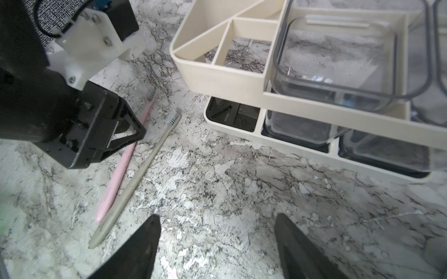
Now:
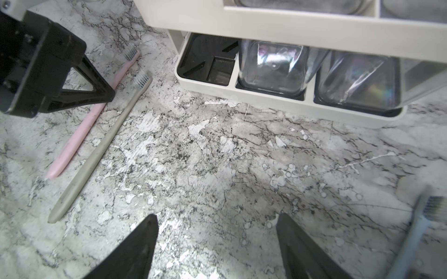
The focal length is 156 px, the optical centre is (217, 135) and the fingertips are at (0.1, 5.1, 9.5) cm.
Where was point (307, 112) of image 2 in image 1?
[331, 162]
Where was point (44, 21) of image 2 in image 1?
[101, 92]
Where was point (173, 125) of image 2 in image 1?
[200, 163]
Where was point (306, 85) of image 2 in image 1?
[331, 140]
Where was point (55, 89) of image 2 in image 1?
[105, 143]
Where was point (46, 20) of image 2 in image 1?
[102, 91]
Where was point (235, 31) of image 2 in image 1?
[270, 107]
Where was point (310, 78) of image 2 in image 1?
[335, 136]
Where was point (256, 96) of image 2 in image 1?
[281, 144]
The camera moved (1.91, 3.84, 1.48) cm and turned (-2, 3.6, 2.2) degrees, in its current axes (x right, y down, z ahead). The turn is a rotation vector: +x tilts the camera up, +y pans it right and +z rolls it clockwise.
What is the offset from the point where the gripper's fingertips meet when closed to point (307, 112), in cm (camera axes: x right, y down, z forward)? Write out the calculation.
Same point in image 1: (331, 162)
Lens distortion: small, but non-square pixels can throw off triangulation
Depth by eye ≈ 16.0 cm
Right of the camera ≈ 9.2 cm
Down from the camera ≈ -2.2 cm
From the fingertips = (right, down, depth) - fingertips = (9.2, -2.2, 16.0) - (0.1, 5.1, 9.5) = (9.1, -7.3, 6.5) cm
If I closed now, would that point be between the fingertips? no
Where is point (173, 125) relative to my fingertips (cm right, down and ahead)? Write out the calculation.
Same point in image 1: (200, 163)
Lens distortion: small, but non-square pixels can throw off triangulation
Depth by eye ≈ 18.6 cm
Right of the camera = (x - centre x) * depth / focal length = (173 - 217) * 18.6 / 156 = -5.2 cm
Down from the camera = (y - centre y) * depth / focal length = (125 - 135) * 18.6 / 156 = -1.2 cm
From the fingertips = (right, down, depth) - fingertips = (-5.2, -1.2, 18.6) - (0.1, 5.1, 9.5) = (-5.3, -6.3, 9.1) cm
If I closed now, would that point be between the fingertips? no
